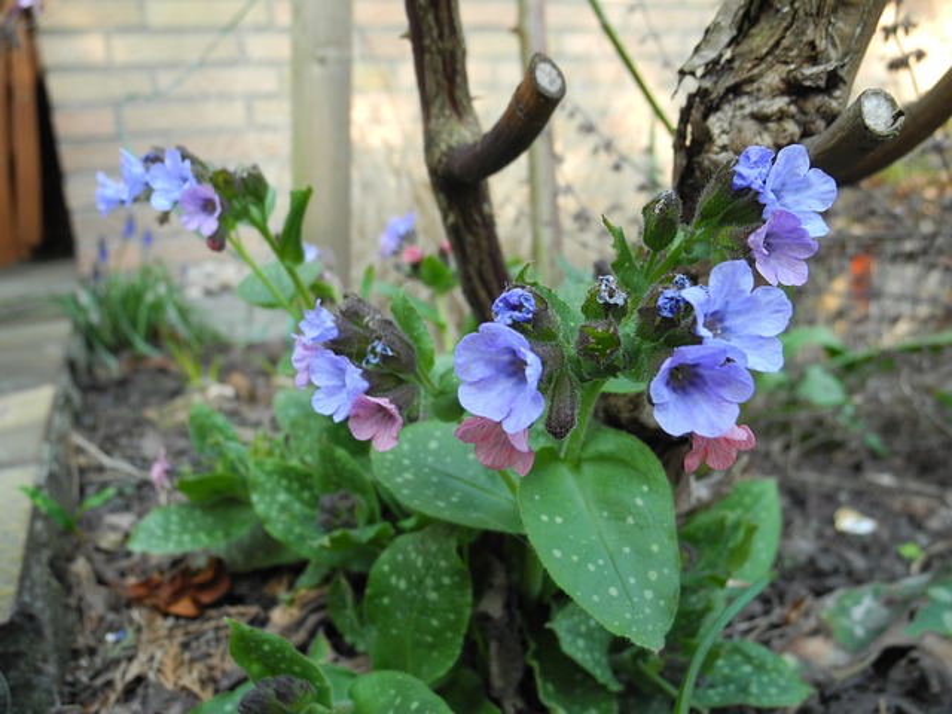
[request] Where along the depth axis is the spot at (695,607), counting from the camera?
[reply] around 366 mm
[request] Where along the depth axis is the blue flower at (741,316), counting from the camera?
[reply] around 273 mm
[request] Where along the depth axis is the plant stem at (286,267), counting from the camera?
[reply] around 377 mm
